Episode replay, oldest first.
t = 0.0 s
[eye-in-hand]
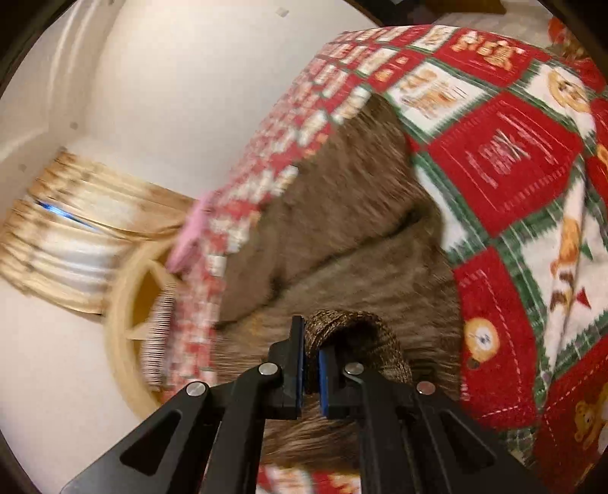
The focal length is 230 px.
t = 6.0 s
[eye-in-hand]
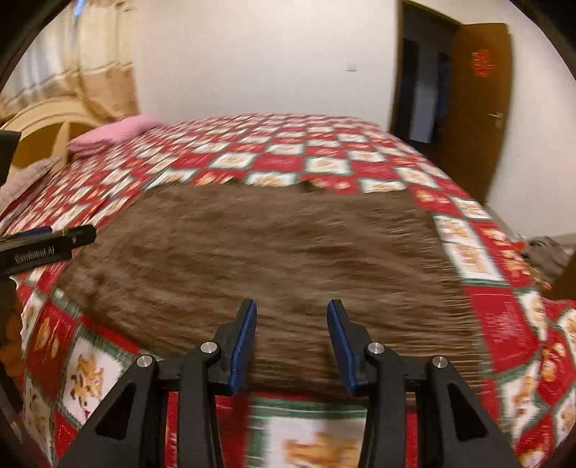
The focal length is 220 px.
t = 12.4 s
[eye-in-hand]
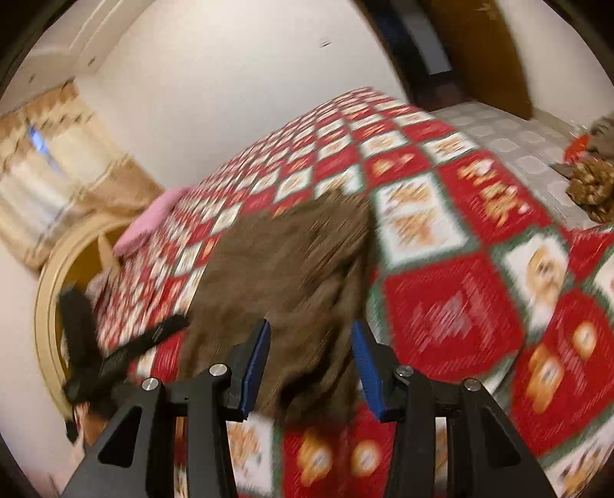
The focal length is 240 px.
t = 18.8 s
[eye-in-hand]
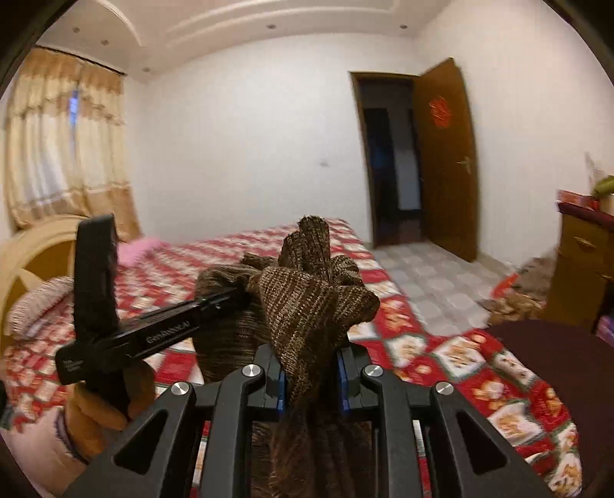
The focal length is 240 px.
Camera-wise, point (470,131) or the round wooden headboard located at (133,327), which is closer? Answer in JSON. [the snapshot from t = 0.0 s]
{"estimate": "point (470,131)"}
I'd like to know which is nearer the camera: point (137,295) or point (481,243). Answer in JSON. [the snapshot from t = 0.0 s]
{"estimate": "point (481,243)"}
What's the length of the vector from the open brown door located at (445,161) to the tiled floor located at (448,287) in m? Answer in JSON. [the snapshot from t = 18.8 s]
{"estimate_m": 1.32}
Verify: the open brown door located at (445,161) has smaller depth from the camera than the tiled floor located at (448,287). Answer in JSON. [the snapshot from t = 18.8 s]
{"estimate": false}
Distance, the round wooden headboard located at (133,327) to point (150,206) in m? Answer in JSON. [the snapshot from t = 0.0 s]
{"estimate_m": 1.11}
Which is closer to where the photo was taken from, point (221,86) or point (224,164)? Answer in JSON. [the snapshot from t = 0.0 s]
{"estimate": "point (221,86)"}
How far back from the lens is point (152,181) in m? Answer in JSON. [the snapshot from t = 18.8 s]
{"estimate_m": 1.99}
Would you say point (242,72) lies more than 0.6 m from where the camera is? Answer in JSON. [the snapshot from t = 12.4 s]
{"estimate": true}
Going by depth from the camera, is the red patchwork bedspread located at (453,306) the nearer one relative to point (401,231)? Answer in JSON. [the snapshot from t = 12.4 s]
{"estimate": true}
